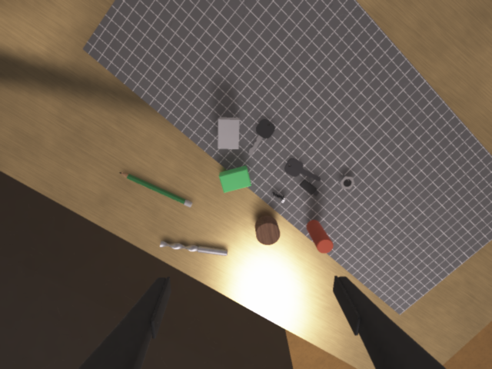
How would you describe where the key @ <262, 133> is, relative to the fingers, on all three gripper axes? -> Right by 29 mm, up by 49 mm, forward by 273 mm.
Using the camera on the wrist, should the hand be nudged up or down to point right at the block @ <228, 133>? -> Up.
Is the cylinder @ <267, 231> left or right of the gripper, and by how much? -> Right by 36 mm.
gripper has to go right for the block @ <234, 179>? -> No.
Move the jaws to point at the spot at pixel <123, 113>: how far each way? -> Left by 167 mm, up by 77 mm.
